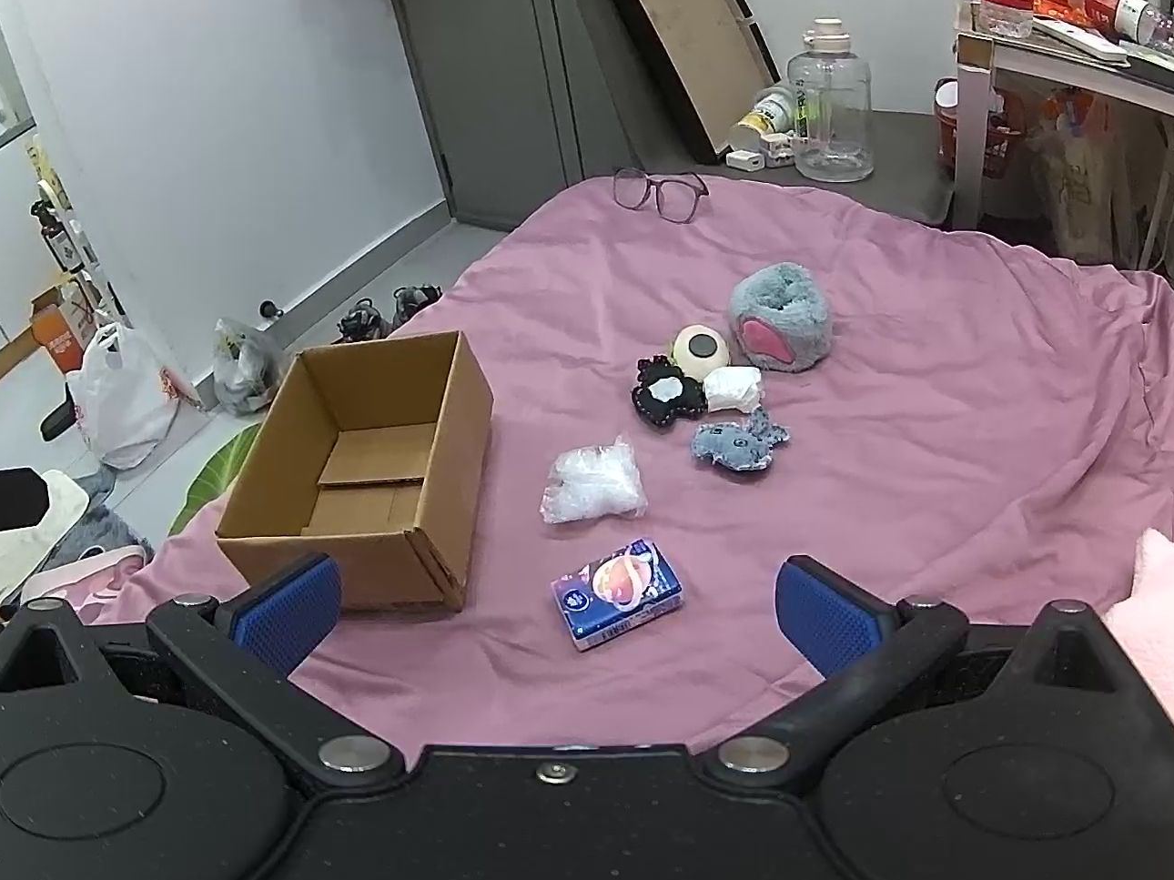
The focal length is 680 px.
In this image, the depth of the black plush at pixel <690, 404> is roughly 21.0 in.
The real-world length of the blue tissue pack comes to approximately 2.9 in.
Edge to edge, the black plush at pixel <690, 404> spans 2.1 in.
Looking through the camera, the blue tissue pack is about 16.0 in away.
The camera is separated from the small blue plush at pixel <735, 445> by 18.6 in.
